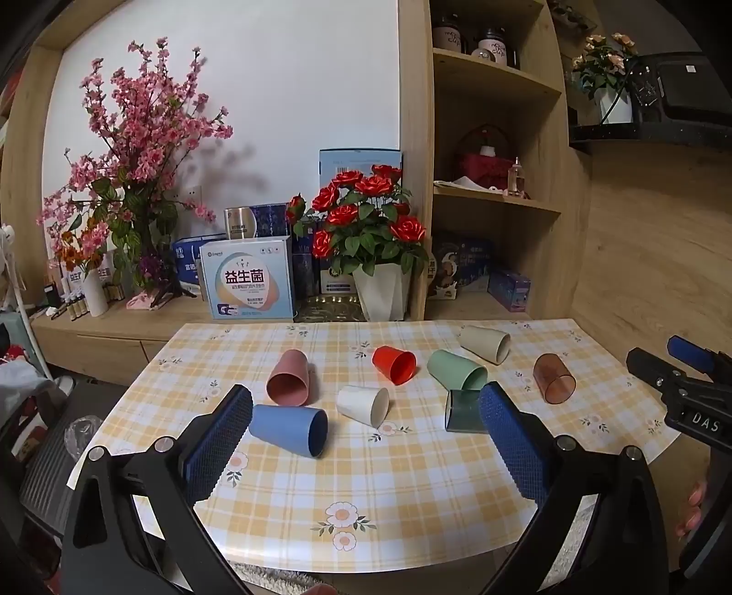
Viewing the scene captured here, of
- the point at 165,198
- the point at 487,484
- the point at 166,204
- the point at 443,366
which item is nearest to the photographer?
the point at 487,484

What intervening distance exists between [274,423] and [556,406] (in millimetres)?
484

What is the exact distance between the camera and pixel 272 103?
2.546 feet

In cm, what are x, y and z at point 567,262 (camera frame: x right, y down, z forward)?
(60.9, -12.7, 67.8)

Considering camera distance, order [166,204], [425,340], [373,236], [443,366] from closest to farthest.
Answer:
1. [443,366]
2. [373,236]
3. [425,340]
4. [166,204]

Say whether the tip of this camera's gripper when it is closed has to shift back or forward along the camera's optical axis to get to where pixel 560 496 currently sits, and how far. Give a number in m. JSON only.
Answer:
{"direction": "back", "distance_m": 0.084}

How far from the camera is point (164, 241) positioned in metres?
0.891

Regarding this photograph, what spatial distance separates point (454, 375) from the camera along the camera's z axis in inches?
17.56

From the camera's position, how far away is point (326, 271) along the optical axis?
3.081 feet

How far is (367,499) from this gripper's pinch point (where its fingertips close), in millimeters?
259

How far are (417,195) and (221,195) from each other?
72.3 cm

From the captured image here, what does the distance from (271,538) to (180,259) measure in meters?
0.986

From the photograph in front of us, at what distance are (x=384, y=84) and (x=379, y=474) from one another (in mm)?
1089

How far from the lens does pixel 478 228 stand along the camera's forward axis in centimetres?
97.1

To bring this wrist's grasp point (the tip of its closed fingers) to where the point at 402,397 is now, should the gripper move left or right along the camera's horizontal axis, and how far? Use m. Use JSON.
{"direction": "right", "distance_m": 0.067}

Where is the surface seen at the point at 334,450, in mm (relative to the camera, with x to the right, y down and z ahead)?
(-43, 208, 362)

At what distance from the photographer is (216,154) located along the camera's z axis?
840 millimetres

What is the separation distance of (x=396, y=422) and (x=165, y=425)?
0.393 m

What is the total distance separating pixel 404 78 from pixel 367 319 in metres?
0.771

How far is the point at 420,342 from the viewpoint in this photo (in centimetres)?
64.0

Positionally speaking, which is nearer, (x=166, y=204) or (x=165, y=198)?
(x=166, y=204)

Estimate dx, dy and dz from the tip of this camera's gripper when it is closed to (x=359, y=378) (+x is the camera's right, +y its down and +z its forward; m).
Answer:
(-0.008, 0.105, 0.388)

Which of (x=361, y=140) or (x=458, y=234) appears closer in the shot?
(x=361, y=140)

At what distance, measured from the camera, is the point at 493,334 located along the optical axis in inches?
21.36

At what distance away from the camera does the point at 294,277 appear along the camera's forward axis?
2.877 feet

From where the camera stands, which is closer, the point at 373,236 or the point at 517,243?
the point at 373,236

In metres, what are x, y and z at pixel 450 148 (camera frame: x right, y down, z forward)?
(0.295, -0.531, 0.828)
